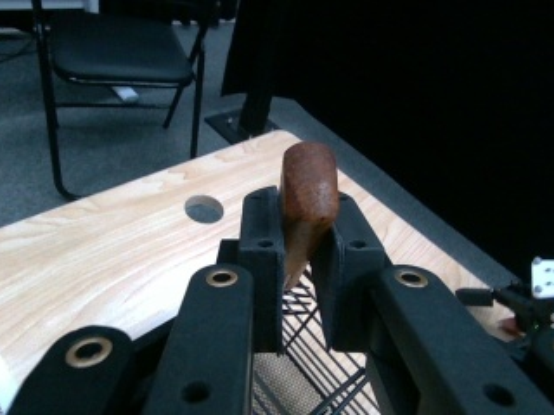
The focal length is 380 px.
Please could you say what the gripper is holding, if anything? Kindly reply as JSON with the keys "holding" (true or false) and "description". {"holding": true, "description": "a brown, wooden-looking object with a rounded end"}
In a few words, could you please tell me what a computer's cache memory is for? Quick access to frequently used data
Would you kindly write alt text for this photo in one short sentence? A black gripper holds a brown, rounded object above a light wooden table, with a folding chair behind.
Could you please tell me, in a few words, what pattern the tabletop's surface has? Light wood grain
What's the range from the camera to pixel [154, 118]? 1.56 metres
